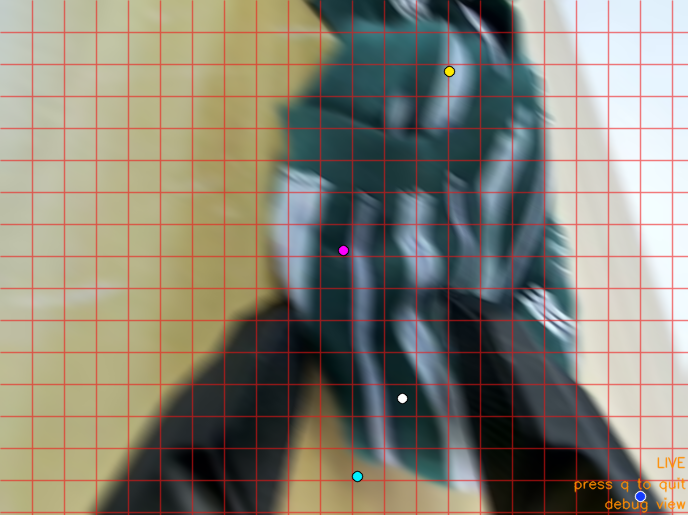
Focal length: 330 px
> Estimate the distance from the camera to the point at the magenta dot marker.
9.1 centimetres
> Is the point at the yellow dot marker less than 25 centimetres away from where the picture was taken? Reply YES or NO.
YES
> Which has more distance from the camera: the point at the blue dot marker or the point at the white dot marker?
the point at the white dot marker
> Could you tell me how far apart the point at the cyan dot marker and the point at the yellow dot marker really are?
12.5 centimetres
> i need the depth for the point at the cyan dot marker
9.5 centimetres
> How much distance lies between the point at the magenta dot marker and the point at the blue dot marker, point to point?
7.4 centimetres
